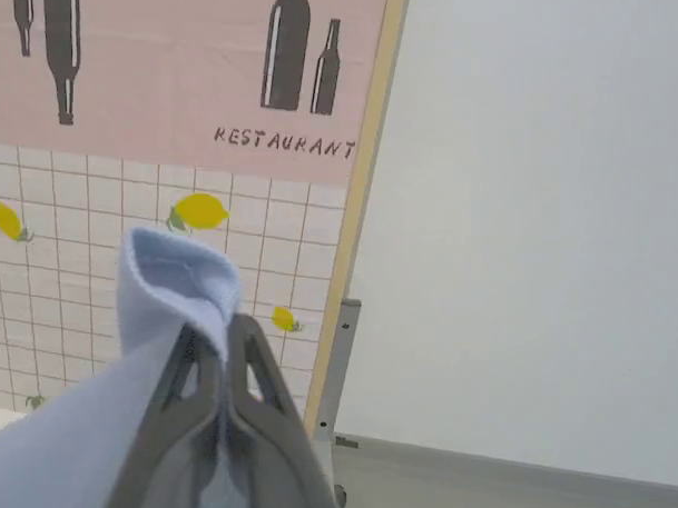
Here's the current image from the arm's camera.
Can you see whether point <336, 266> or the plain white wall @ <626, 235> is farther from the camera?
plain white wall @ <626, 235>
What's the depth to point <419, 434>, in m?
1.080
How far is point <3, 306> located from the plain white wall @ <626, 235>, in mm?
952
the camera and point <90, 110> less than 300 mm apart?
no
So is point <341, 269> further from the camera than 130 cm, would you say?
no
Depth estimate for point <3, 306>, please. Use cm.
75.4
